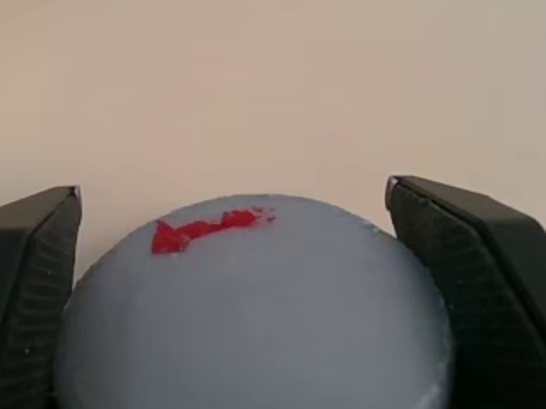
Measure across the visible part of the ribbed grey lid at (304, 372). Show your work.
Actual span ≈ 4.3 cm
Endpoints: (57, 372), (451, 372)
Apparent span = 451 - 57 = 394 px
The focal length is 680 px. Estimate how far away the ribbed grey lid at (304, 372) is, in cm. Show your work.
Distance from the camera = focal length · actual span / apparent span = 680 · 4.3 / 394 = 7.4 cm
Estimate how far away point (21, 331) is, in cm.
6.7
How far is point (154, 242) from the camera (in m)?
0.087
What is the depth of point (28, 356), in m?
0.070
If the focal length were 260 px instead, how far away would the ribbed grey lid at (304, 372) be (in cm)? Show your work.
Distance from the camera = focal length · actual span / apparent span = 260 · 4.3 / 394 = 2.8 cm
